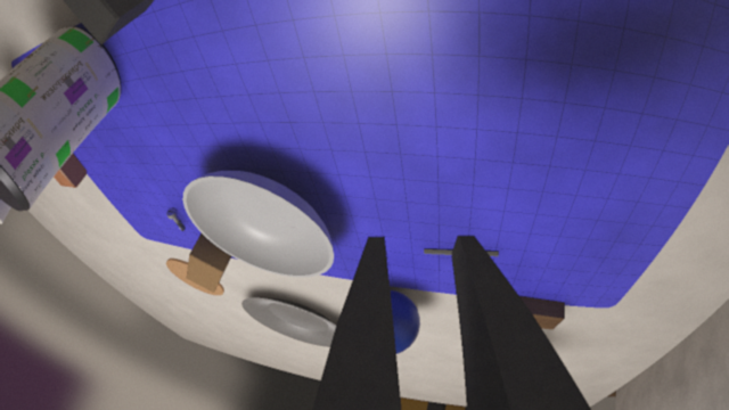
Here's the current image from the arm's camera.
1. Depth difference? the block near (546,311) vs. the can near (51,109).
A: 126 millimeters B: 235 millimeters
A
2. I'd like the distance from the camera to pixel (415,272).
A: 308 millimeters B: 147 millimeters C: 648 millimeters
A
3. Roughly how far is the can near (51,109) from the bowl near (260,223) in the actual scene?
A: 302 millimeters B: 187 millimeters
B
